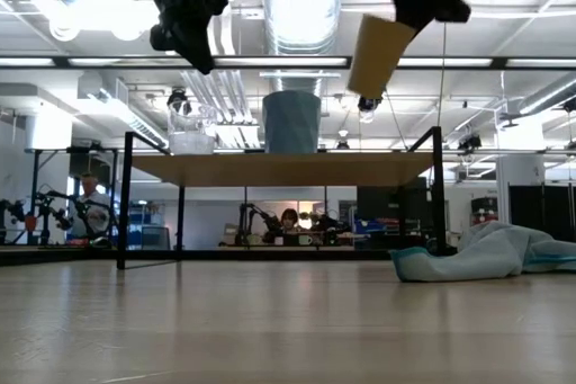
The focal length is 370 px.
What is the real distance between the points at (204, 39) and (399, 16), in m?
0.296
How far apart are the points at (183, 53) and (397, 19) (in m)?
0.329
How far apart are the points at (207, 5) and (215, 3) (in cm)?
1.3
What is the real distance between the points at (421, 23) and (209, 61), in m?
0.321
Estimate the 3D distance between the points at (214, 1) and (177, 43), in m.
0.091
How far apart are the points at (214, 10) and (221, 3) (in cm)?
2.3
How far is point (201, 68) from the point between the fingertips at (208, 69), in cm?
1.1
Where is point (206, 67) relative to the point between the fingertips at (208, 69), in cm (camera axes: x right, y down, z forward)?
-0.1, 0.1, -1.2
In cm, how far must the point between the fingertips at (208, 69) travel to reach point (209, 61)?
1.4
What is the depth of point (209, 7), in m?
0.587
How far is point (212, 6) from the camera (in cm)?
58.5
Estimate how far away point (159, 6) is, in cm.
53.1
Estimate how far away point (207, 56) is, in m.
0.553
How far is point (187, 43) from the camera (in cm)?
53.7
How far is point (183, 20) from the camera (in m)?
0.515
